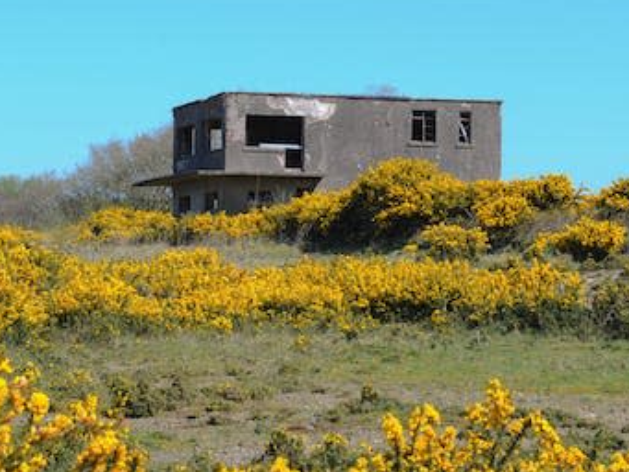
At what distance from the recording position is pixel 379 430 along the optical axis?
11071 millimetres

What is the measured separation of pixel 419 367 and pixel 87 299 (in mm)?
5271

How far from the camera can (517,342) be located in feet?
56.2

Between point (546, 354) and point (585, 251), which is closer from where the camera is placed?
point (546, 354)

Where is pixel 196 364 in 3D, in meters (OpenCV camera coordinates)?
(-1.32, 1.43, 15.14)

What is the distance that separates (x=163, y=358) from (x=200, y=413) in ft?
12.1

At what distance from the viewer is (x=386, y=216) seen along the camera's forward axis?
100ft

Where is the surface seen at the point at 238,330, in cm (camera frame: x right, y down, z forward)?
(-101, 127, 1812)

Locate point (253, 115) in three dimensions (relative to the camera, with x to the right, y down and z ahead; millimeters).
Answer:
(-2003, -3972, 44155)

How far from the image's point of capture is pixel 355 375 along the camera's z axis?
578 inches

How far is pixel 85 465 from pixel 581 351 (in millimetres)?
11995

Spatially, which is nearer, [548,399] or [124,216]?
[548,399]

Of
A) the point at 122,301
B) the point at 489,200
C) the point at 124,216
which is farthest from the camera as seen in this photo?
the point at 124,216

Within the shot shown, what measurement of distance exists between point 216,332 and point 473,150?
27665 millimetres

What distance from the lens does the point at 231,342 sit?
17074 millimetres

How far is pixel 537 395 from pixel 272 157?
31.3 meters

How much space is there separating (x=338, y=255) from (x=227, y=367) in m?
14.6

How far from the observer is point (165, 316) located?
18.3 m

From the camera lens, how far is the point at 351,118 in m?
44.0

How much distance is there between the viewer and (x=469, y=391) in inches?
516

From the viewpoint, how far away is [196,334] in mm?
17645

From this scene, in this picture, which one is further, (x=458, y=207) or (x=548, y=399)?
(x=458, y=207)

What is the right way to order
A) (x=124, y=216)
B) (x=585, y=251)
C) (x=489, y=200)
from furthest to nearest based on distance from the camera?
1. (x=124, y=216)
2. (x=489, y=200)
3. (x=585, y=251)
